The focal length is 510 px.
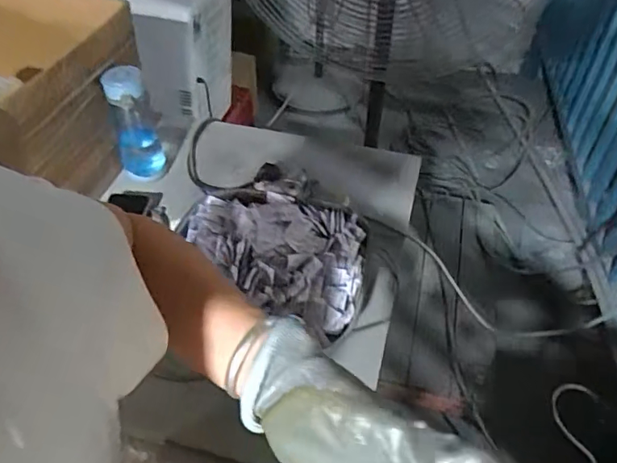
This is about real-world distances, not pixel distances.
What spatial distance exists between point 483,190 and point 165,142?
1453mm

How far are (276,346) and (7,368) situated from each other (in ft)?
0.501

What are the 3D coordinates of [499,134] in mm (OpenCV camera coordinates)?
(864, -439, 2310)

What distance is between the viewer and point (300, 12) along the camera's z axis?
2.410 meters

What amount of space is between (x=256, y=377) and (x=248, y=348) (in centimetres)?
2.0

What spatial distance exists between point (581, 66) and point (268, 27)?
149.7 cm

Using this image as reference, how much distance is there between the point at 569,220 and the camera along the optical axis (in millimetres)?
1869

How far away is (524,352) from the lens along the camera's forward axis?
5.083 feet

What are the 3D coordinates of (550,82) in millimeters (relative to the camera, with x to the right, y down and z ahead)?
(1125, -692, 2378)

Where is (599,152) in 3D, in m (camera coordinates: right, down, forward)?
(1.160, -0.316, 2.038)

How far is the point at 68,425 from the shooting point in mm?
219

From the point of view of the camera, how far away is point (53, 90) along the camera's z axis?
0.873 metres

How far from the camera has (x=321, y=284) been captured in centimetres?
77.0

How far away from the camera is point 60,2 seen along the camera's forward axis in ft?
3.358

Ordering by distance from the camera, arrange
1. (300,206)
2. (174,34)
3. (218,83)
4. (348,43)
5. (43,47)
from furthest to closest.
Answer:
1. (348,43)
2. (218,83)
3. (174,34)
4. (43,47)
5. (300,206)

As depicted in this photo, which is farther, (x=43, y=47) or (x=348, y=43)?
(x=348, y=43)

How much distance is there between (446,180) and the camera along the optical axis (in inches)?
84.13

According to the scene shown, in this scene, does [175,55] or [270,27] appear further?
[270,27]

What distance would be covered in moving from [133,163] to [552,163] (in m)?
1.979

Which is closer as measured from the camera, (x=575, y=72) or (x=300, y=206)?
(x=300, y=206)

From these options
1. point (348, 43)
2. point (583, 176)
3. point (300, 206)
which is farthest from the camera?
point (348, 43)

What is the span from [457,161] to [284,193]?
1.610 meters

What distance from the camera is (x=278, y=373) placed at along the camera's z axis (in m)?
0.303
